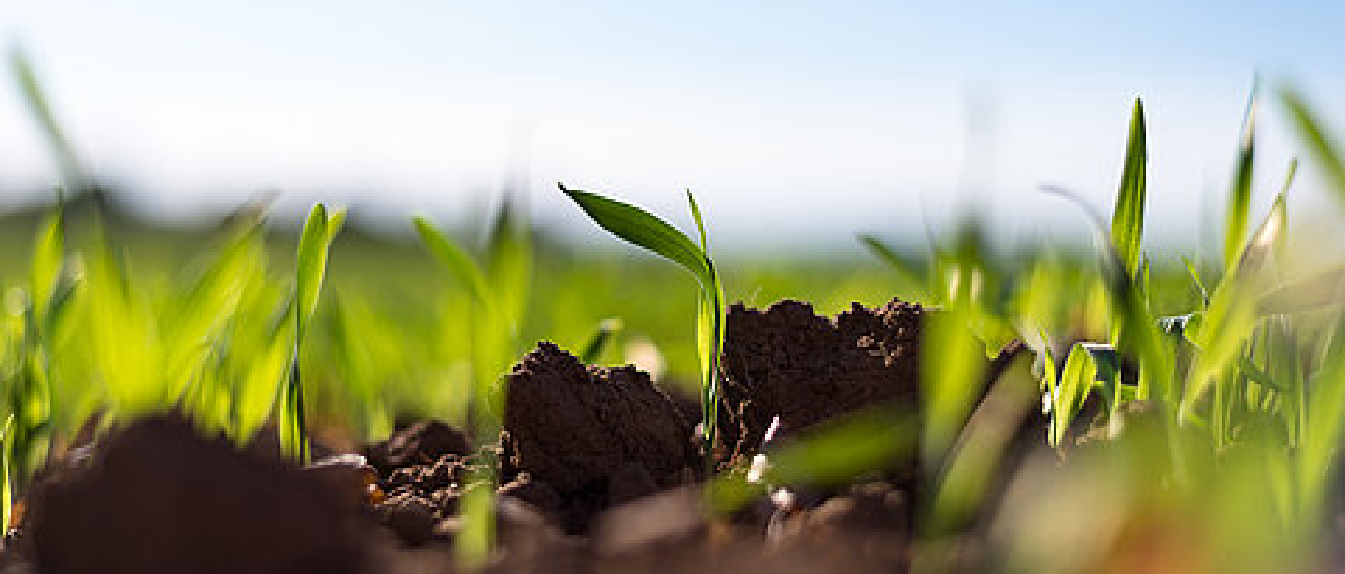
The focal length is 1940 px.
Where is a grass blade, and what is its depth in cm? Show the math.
Position in the image: (1239, 186)
Edge pixels: (1228, 267), (1253, 85)
Size in the image = √((1253 - 1228)² + (267 - 85)²) = 184 px
Physical size ≈ 4.7 cm
Depth = focal length · physical size / size in the image = 1940 · 4.7 / 184 = 49.6 cm
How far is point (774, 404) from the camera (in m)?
0.519
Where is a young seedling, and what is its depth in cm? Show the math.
Position in the image: (687, 261)
Edge pixels: (615, 200), (713, 457)
Size in the image = √((713 - 615)² + (457 - 200)²) = 275 px
Physical size ≈ 7.2 cm
Depth = focal length · physical size / size in the image = 1940 · 7.2 / 275 = 50.8 cm
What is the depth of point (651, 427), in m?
0.527
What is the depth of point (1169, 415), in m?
0.462
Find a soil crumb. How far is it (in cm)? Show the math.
Position in the image: (814, 365)
Edge pixels: (724, 390), (917, 337)
Size in the image = √((917 - 724)² + (390 - 337)²) = 200 px
Physical size ≈ 5.5 cm
Depth = focal length · physical size / size in the image = 1940 · 5.5 / 200 = 53.4 cm
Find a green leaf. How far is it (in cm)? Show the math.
Position in the image: (1234, 309)
Edge pixels: (1183, 415), (1281, 191)
Size in the image = √((1281 - 1183)² + (415 - 191)²) = 244 px
Physical size ≈ 5.9 cm
Depth = focal length · physical size / size in the image = 1940 · 5.9 / 244 = 46.9 cm
